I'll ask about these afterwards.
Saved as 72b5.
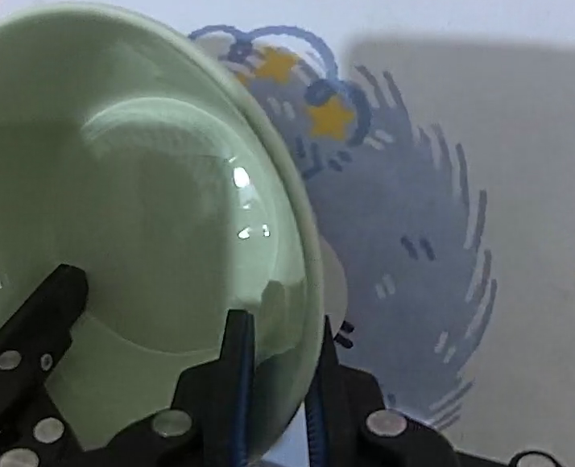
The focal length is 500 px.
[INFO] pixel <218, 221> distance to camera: 14.3 cm
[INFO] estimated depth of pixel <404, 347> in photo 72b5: 15.1 cm
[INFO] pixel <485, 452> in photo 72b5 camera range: 15.1 cm
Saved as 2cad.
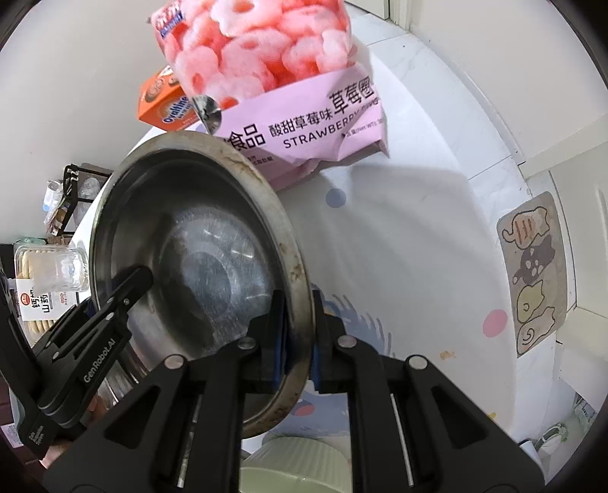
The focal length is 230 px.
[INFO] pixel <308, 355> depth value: 8.7 cm
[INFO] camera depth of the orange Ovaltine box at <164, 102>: 15.9 cm
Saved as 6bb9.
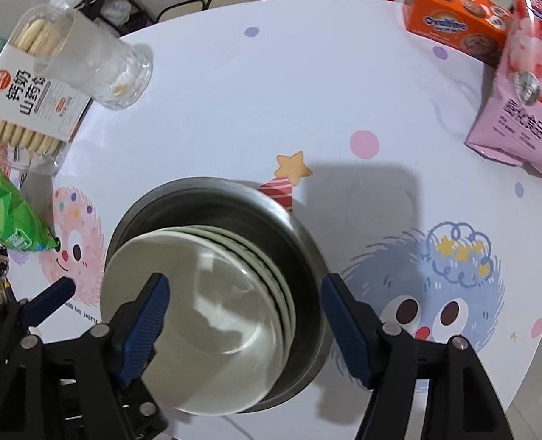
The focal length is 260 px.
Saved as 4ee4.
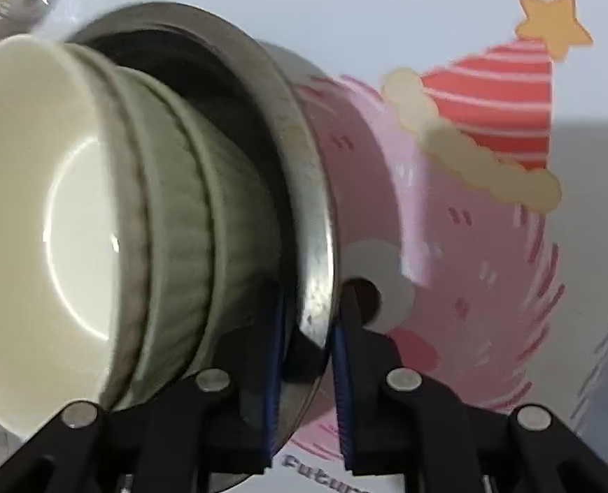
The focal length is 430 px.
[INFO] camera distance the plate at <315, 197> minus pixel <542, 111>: -2.2 cm
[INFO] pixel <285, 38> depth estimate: 16.6 cm
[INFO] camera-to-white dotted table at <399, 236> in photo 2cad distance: 15.1 cm
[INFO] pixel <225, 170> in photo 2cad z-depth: 9.9 cm
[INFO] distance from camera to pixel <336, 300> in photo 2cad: 16.5 cm
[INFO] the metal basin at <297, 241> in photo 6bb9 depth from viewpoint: 15.5 cm
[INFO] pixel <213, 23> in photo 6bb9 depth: 22.1 cm
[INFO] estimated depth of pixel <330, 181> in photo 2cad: 16.6 cm
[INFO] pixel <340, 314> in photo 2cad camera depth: 16.4 cm
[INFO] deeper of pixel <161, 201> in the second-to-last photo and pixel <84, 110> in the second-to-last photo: pixel <84, 110> in the second-to-last photo
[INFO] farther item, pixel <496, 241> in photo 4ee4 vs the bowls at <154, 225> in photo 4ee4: pixel <496, 241> in photo 4ee4
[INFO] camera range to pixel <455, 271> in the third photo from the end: 13.8 cm
